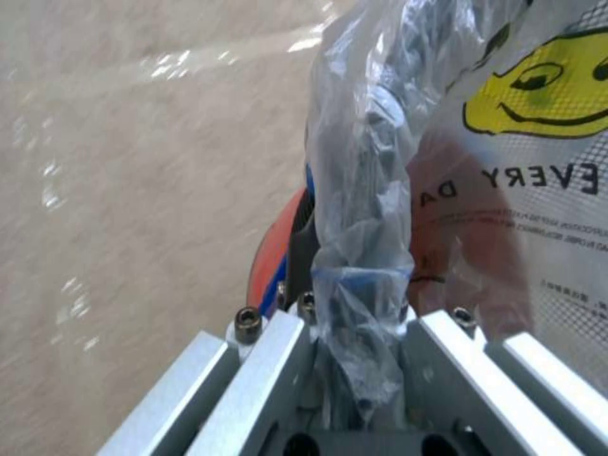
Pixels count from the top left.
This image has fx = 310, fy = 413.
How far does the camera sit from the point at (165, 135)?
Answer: 40.6 centimetres
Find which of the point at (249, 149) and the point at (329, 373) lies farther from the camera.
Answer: the point at (249, 149)
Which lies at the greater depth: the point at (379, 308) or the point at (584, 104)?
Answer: the point at (584, 104)
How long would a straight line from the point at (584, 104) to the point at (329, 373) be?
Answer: 15.6 centimetres
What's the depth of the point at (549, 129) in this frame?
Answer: 15.9 centimetres
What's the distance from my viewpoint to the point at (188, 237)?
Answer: 37.3 centimetres
